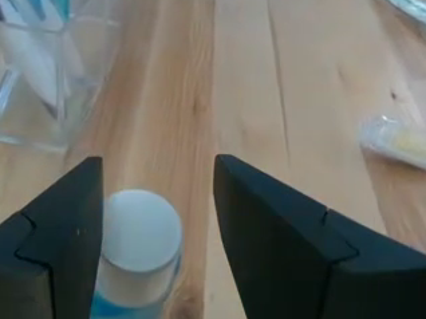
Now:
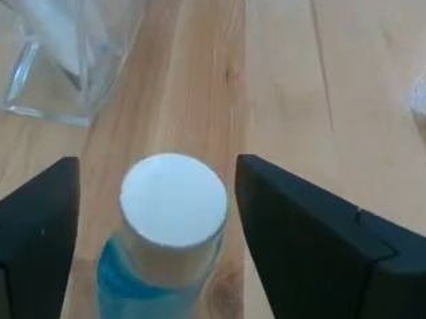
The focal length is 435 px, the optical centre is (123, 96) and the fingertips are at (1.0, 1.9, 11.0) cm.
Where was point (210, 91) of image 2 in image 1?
[179, 123]
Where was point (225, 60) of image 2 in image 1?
[193, 94]
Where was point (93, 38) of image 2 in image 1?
[70, 72]
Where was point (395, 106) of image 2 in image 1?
[346, 140]
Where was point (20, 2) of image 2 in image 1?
[4, 37]
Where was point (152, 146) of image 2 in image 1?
[123, 175]
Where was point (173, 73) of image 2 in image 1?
[144, 105]
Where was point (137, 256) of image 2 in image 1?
[106, 280]
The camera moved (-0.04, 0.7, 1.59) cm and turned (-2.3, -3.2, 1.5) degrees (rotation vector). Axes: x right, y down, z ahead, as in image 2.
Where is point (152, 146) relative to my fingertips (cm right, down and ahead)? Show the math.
Match in image 1: (123, 175)
Lens distortion: small, but the point shifts too little to triangulate reliably
Depth ~ 21.2 cm
Right of the camera = (x - centre x) * depth / focal length = (152 - 123) * 21.2 / 435 = 1.4 cm
Down from the camera = (y - centre y) * depth / focal length = (146 - 96) * 21.2 / 435 = 2.4 cm
Offset = (right, down, depth) - fingertips = (1.4, 2.4, 21.2) - (1.0, 1.9, 11.0) = (0.4, 0.5, 10.2) cm
Between the fingers? no
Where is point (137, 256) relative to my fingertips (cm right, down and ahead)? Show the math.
Match in image 1: (106, 280)
Lens distortion: small
With the camera's turn undone = (106, 280) rotated by (2.3, 3.2, -1.5) degrees = (135, 260)
Disparity in y = 260 - 256 = 4 px, too small to triangulate
Depth ~ 9.1 cm
Right of the camera = (x - centre x) * depth / focal length = (137 - 123) * 9.1 / 435 = 0.3 cm
Down from the camera = (y - centre y) * depth / focal length = (256 - 96) * 9.1 / 435 = 3.3 cm
Offset = (right, down, depth) - fingertips = (0.3, 3.3, 9.1) - (1.0, 1.9, 11.0) = (-0.7, 1.4, -1.9) cm
Between the fingers? yes
